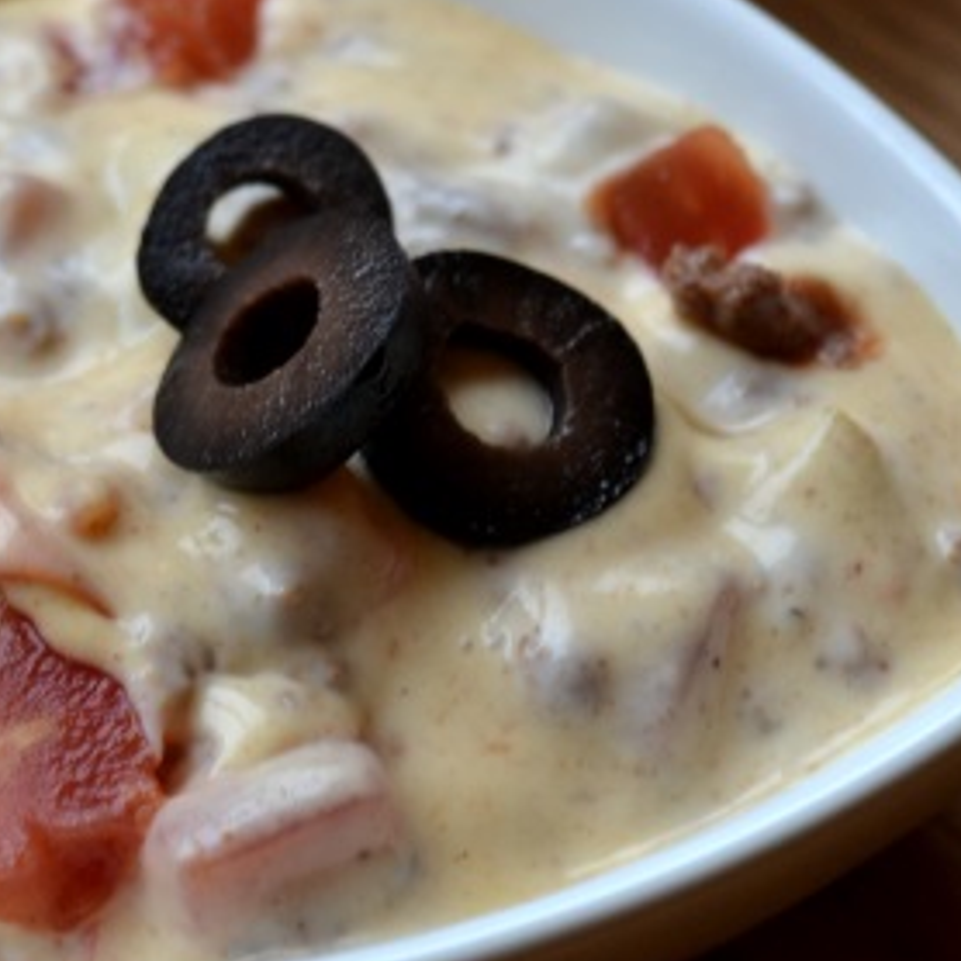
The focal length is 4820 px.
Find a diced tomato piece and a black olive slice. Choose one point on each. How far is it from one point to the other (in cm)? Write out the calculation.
Diced tomato piece: at (19, 776), depth ≈ 34.0 cm
Black olive slice: at (572, 388), depth ≈ 35.3 cm
Gap in the image plane ≈ 4.8 cm
Depth gap = 35.3 − 34.0 = 1.3 cm
Distance = √(gap in the image plane² + depth gap²) = √(4.8² + 1.3²) = 5.0 cm
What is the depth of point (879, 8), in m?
0.43
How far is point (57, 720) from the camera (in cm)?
34.3
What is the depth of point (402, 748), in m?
0.34
